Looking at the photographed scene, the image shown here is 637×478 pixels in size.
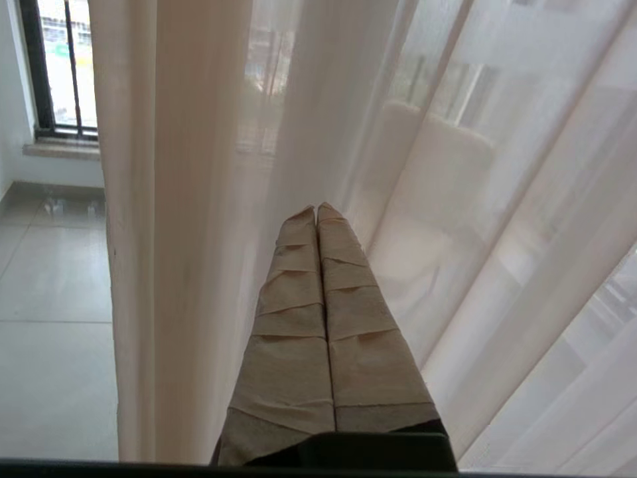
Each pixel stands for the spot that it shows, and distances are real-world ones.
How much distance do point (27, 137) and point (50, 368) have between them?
1.04 metres

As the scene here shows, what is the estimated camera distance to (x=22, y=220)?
1695mm

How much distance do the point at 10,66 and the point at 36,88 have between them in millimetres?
139

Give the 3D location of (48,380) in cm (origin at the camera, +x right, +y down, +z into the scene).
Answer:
(-83.4, 44.0, 124.1)

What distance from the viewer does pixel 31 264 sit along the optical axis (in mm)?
1543

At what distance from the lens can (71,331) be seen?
138.3 centimetres

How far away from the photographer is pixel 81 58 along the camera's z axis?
170.0cm

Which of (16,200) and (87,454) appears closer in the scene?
(87,454)

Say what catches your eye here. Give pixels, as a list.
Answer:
- curtains (450, 200)

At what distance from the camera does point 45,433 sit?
1.13 metres

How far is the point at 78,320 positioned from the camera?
1.42 m

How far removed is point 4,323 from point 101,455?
0.60 meters

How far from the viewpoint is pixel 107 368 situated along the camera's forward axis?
1320 millimetres

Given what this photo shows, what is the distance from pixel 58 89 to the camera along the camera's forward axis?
176.1cm

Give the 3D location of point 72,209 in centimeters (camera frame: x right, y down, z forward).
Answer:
(-109.7, -13.0, 181.4)

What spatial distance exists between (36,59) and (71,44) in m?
0.16
